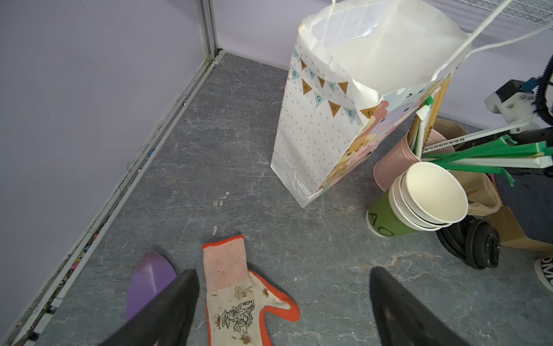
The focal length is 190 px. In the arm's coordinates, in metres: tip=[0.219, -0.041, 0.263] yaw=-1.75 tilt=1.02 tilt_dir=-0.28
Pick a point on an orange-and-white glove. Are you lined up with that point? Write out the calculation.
Orange-and-white glove: pixel (242, 296)
Spot straight below the gripper: (254, 290)
Offset right in the image: about -0.016 m
Offset up in the image: about -0.006 m
Image right, in the arm's axes = (cos(yaw), sin(yaw)) = (cos(-1.75), sin(-1.75)) = (-0.178, -0.984)
Image up, in the arm's axes = (-sin(yaw), cos(yaw)) = (0.984, -0.178)
Move = offset right * image right + offset up * image up = -0.016 * (-0.178, -0.984) + (-0.006) * (0.984, -0.178) = (-0.003, 0.017) m
Goal = tip + move = (0.219, -0.041) + (-0.003, 0.017) = (0.216, -0.024) m
Distance to move = sqrt((-0.003)^2 + 0.017^2) = 0.017 m
Lined up (within 0.02 m)? 0.017 < 0.02, so yes
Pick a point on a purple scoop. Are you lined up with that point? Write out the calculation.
Purple scoop: pixel (154, 274)
Spot straight below the gripper: (254, 290)
Offset right in the image: about -0.152 m
Offset up in the image: about 0.020 m
Image right, in the arm's axes = (cos(yaw), sin(yaw)) = (cos(-1.75), sin(-1.75)) = (-0.178, -0.984)
Image up, in the arm's axes = (-sin(yaw), cos(yaw)) = (0.984, -0.178)
Move = offset right * image right + offset up * image up = -0.152 * (-0.178, -0.984) + 0.020 * (0.984, -0.178) = (0.047, 0.146) m
Goal = tip + move = (0.219, -0.041) + (0.047, 0.146) = (0.266, 0.105) m
Distance to move = sqrt(0.047^2 + 0.146^2) = 0.153 m
Lined up (within 0.02 m)? 0.153 >= 0.02, so no
